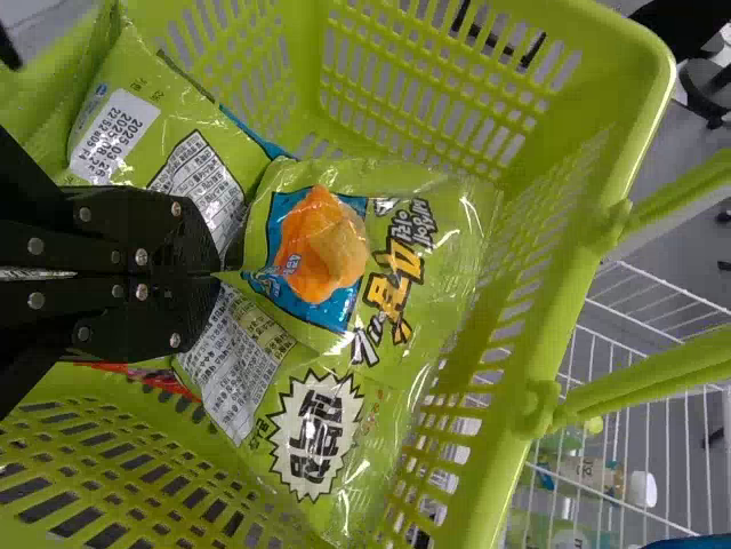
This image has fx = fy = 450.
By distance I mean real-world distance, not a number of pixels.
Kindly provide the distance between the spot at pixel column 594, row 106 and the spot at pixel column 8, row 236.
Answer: About 299 mm.
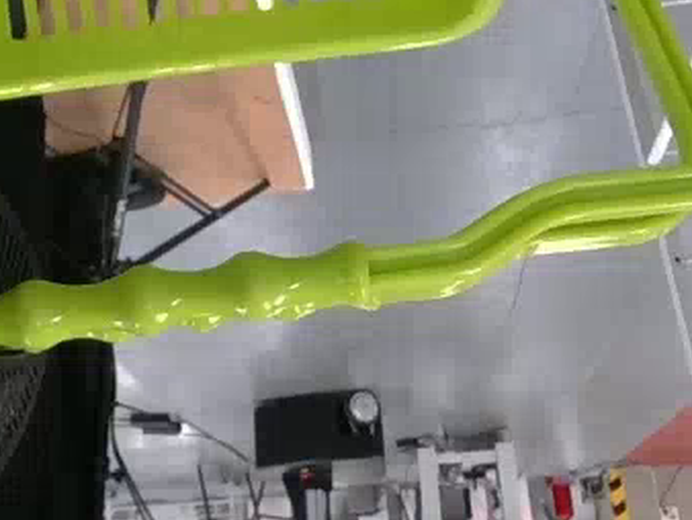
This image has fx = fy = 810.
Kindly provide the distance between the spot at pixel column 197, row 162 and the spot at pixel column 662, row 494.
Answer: About 5164 mm.
